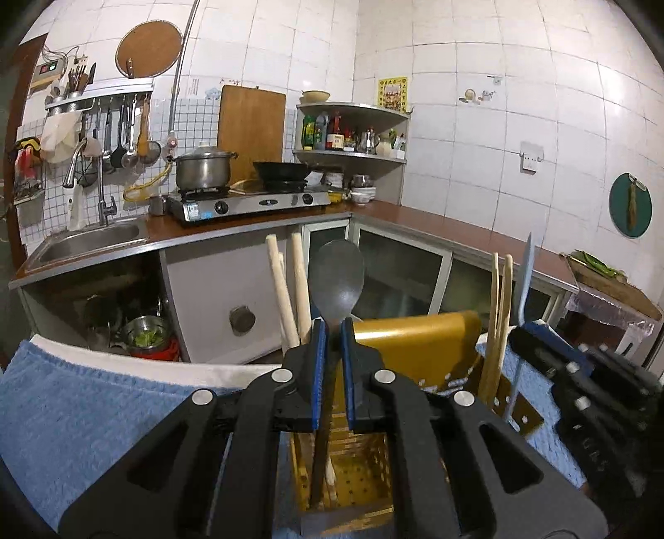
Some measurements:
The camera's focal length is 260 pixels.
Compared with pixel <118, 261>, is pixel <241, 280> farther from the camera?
Yes.

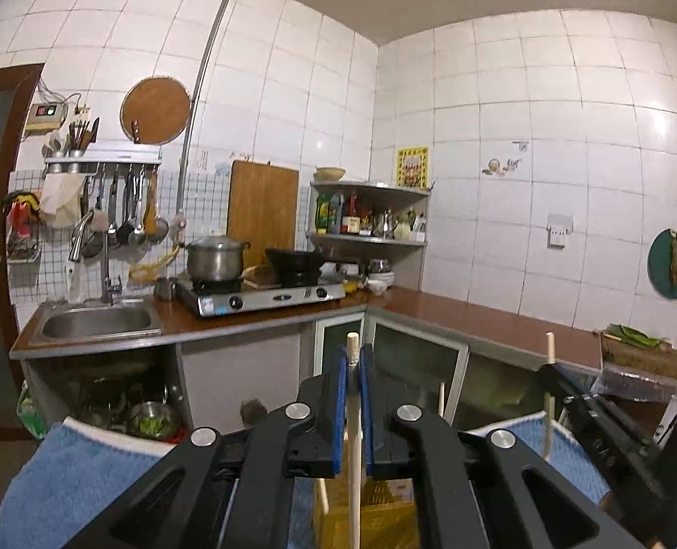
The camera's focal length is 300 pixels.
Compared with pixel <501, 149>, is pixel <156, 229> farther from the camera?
No.

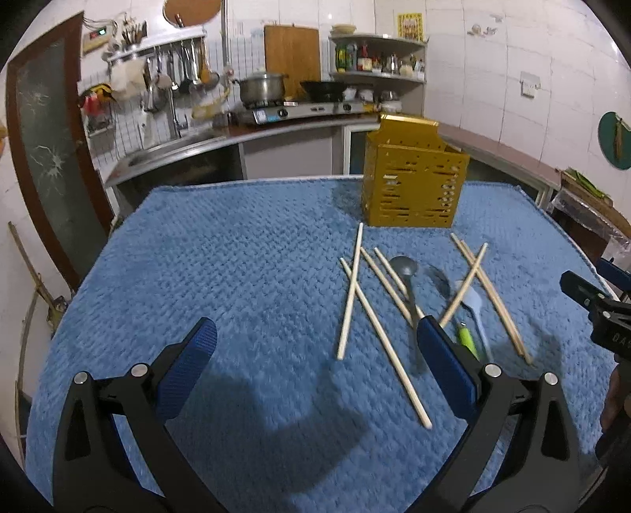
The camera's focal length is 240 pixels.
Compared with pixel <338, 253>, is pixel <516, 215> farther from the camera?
Yes.

